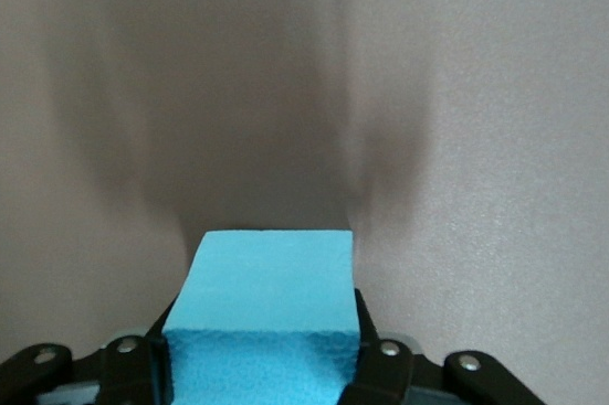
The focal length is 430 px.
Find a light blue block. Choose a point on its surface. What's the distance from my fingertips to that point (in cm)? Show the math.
Where the fingertips would meet: at (271, 323), depth: about 16.4 cm
Light blue block: at (262, 328), depth: about 11.5 cm
Ahead = object depth - fingertip depth = 11.5 - 16.4 = -4.9 cm
Right of the fingertips: about 0.1 cm
Down from the fingertips: about -1.7 cm
Distance = sqrt(ahead^2 + right^2 + down^2) = sqrt((-4.9)^2 + 0.1^2 + (-1.7)^2) = 5.2 cm
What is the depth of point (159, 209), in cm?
17.8
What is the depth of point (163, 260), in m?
0.185
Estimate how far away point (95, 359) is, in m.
0.118
